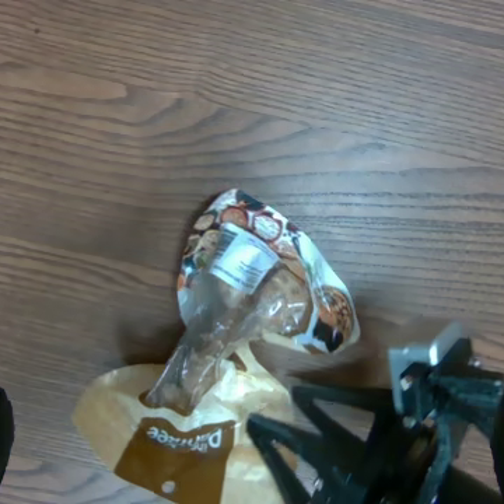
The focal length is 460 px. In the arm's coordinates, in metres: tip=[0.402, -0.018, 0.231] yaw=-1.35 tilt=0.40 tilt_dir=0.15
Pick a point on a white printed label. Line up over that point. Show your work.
White printed label: at (245, 258)
Where the gripper would land: (234, 289)
Gap right in the image ≈ 0.007 m
Gap up in the image ≈ 0.020 m
Image right, in the arm's axes = (cos(yaw), sin(yaw)) = (cos(-1.35), sin(-1.35)) = (0.219, -0.976)
Image up, in the arm's axes = (-sin(yaw), cos(yaw)) = (0.976, 0.219)
Move = gap right · image right + gap up · image up = 0.007 · (0.219, -0.976) + 0.020 · (0.976, 0.219) = (0.021, -0.002) m
Goal = tip + move = (0.402, -0.018) + (0.021, -0.002) = (0.423, -0.020) m
Distance to move = √(0.021² + (-0.002)²) = 0.021 m
Lined up before the move (within 0.02 m)? 0.021 ≥ 0.02, so no
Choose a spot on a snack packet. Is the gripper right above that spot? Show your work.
Snack packet: at (161, 415)
Where the gripper would land: (234, 289)
Gap right in the image ≈ -0.045 m
Gap up in the image ≈ -0.079 m
Image right, in the arm's axes = (cos(yaw), sin(yaw)) = (cos(-1.35), sin(-1.35)) = (0.219, -0.976)
Image up, in the arm's axes = (-sin(yaw), cos(yaw)) = (0.976, 0.219)
Move = gap right · image right + gap up · image up = -0.045 · (0.219, -0.976) + (-0.079) · (0.976, 0.219) = (-0.087, 0.027) m
Goal = tip + move = (0.402, -0.018) + (-0.087, 0.027) = (0.315, 0.009) m
Distance to move = √((-0.087)² + 0.027²) = 0.091 m
Lined up (within 0.02 m)? 0.091 ≥ 0.02, so no
